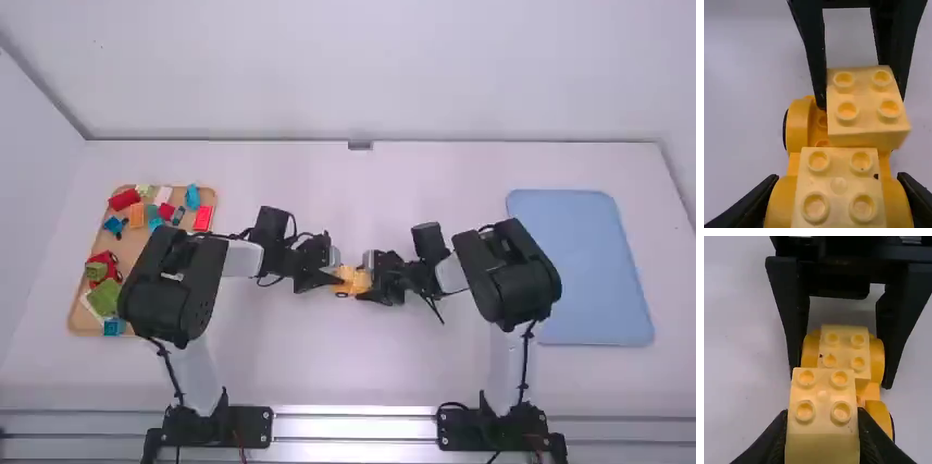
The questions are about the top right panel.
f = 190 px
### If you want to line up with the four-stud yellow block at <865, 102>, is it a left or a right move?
right

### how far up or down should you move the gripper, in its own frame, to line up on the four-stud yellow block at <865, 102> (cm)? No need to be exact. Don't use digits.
up four centimetres

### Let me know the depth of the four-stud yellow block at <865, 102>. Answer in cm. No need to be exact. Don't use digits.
eight centimetres

